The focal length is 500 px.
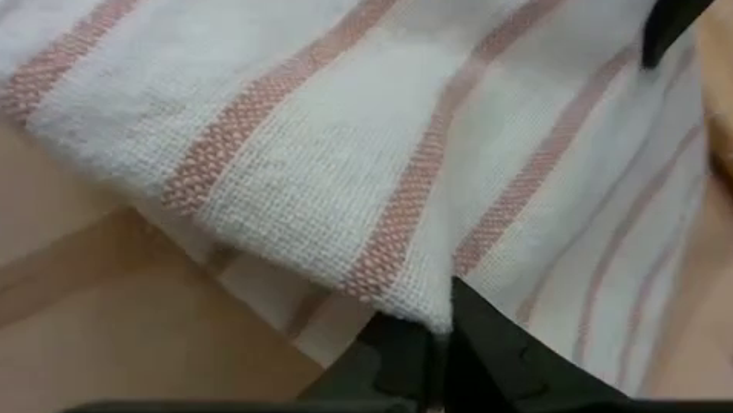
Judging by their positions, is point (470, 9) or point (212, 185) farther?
point (470, 9)

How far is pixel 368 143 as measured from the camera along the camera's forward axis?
96 mm

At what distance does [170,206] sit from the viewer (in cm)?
8.2

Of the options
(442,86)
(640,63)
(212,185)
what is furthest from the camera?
(640,63)

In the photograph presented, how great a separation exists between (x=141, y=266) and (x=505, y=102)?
0.369ft

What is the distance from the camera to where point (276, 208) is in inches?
3.30

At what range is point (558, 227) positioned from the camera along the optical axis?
0.421 feet

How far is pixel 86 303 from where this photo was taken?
0.14 meters

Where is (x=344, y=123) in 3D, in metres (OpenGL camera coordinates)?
(-0.004, 0.016, -0.095)

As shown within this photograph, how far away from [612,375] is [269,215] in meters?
0.15

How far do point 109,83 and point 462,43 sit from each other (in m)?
0.08

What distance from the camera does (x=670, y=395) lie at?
0.771 ft

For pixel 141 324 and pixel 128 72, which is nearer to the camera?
pixel 128 72

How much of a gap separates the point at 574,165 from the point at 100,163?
0.11m

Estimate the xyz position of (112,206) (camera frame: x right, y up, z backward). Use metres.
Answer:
(-0.075, 0.000, -0.148)

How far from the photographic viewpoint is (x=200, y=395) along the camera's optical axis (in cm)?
14.4

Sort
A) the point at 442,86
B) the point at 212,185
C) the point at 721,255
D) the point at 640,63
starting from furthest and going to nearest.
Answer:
the point at 721,255
the point at 640,63
the point at 442,86
the point at 212,185

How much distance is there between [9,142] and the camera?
142 mm

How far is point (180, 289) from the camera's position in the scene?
15.0cm

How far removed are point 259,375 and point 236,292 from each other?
26 millimetres

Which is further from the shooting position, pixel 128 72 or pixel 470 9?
pixel 470 9

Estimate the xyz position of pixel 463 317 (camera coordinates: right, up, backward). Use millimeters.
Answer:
(16, -19, -83)

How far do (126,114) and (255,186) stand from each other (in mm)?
23
